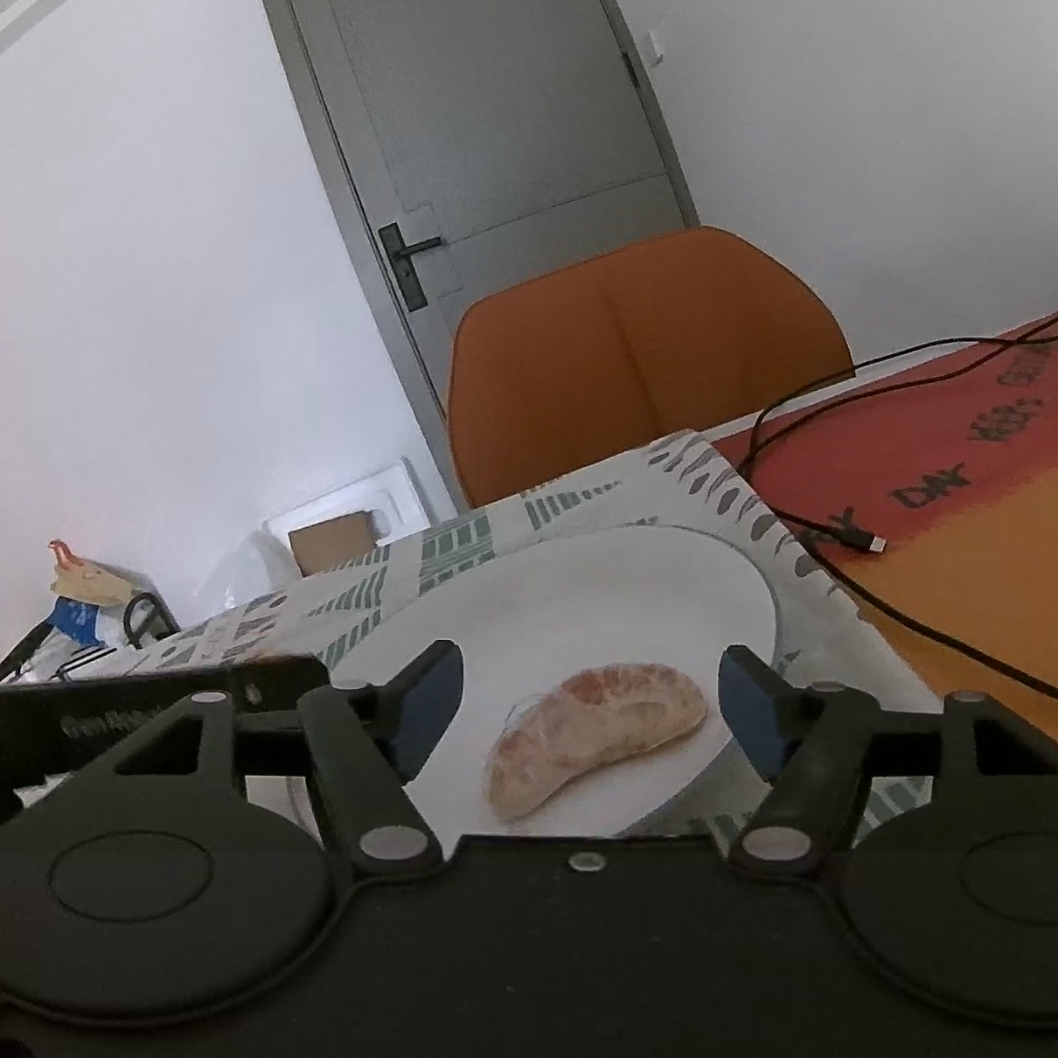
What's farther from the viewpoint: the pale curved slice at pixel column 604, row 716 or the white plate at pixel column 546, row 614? The more distant is the white plate.
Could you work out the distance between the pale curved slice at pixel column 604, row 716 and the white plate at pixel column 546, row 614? Roughly 94 millimeters in a straight line.
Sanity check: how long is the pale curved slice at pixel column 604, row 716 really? My estimate is 84 millimeters.
